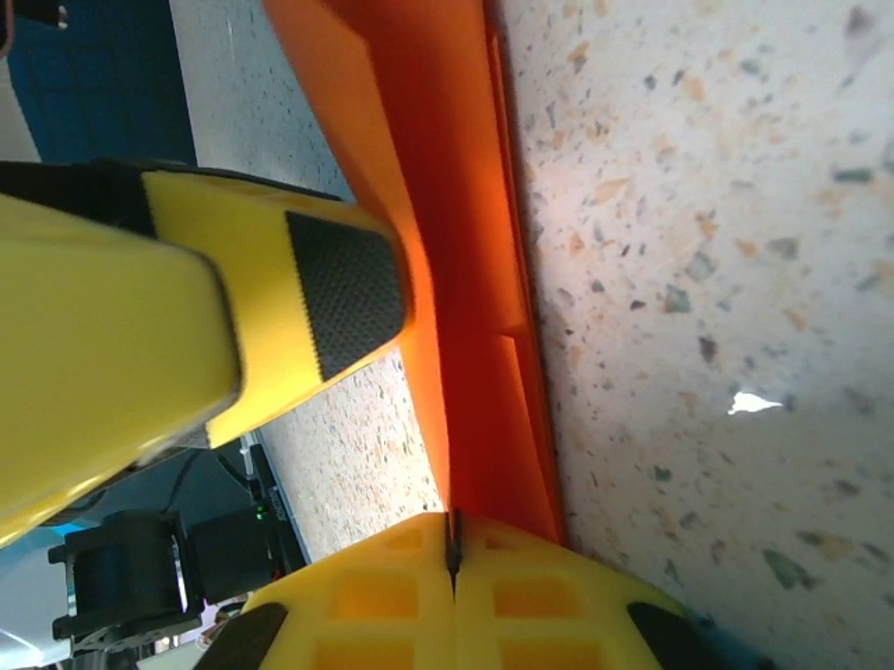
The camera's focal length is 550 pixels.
How far off is the paper near x=468, y=279 from the fingertips in each gripper direction?
0.001 m right, 0.045 m up, 0.008 m forward
